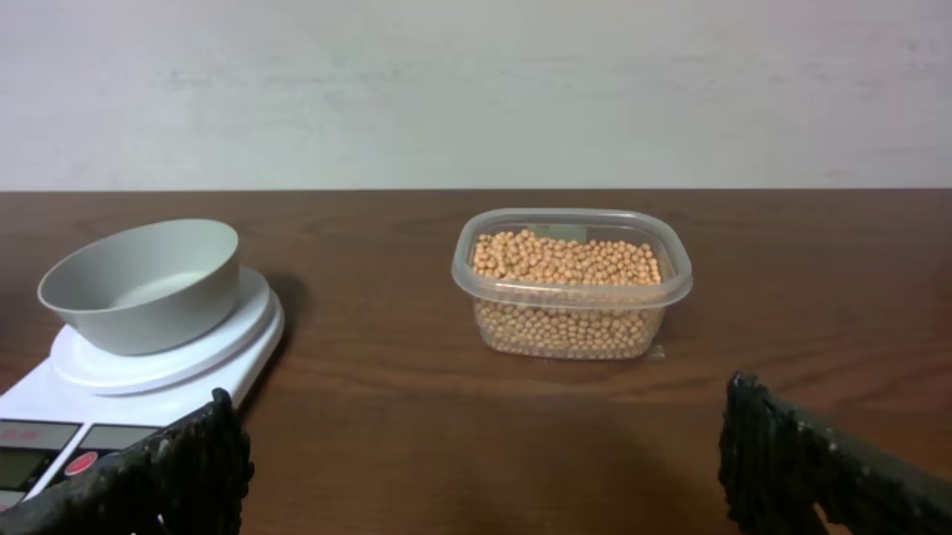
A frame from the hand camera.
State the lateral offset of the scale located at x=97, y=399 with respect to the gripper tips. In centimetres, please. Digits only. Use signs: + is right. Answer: -23.9
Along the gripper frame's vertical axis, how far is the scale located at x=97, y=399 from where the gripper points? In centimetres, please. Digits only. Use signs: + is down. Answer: 13.3
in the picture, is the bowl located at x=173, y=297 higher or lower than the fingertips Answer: higher
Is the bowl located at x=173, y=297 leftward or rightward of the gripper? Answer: left
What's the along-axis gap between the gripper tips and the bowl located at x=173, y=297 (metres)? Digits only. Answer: 0.184
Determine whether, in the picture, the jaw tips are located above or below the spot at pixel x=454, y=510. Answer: above
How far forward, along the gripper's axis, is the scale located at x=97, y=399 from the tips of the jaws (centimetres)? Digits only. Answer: 16.7
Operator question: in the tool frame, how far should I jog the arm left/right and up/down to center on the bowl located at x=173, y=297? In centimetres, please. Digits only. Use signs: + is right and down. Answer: (-18.3, 6.8)
